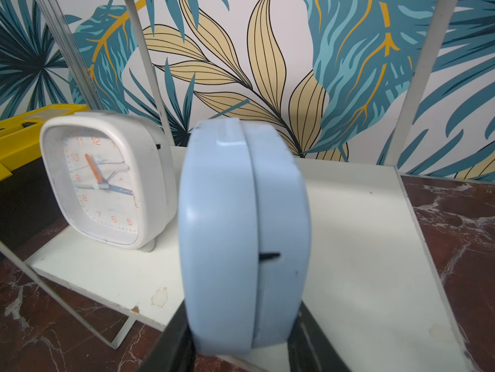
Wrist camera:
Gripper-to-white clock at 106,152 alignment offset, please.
left 0.094 m; up 0.041 m
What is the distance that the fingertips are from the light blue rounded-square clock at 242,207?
about 0.058 m
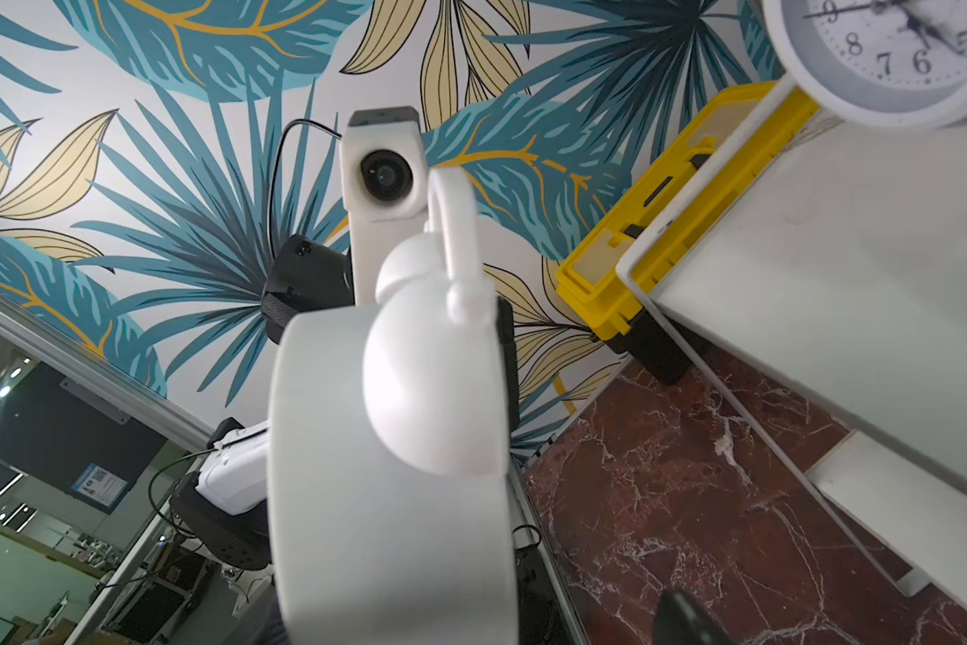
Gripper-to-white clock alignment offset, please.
right 0.137 m; up 0.106 m
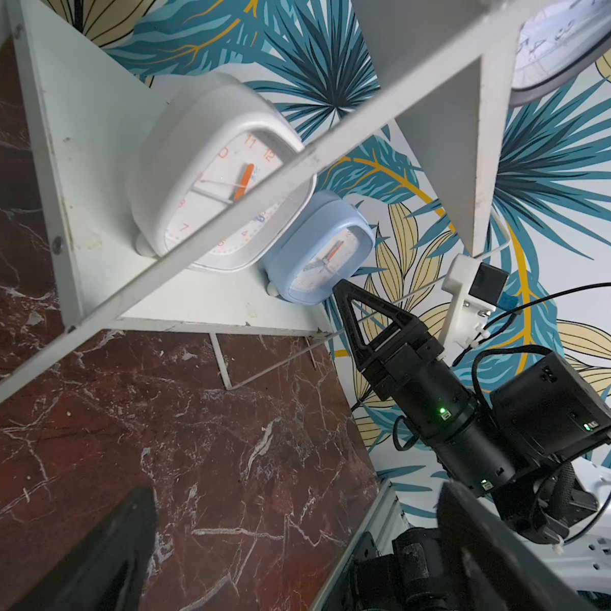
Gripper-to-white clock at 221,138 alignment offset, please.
left 0.033 m; up 0.081 m
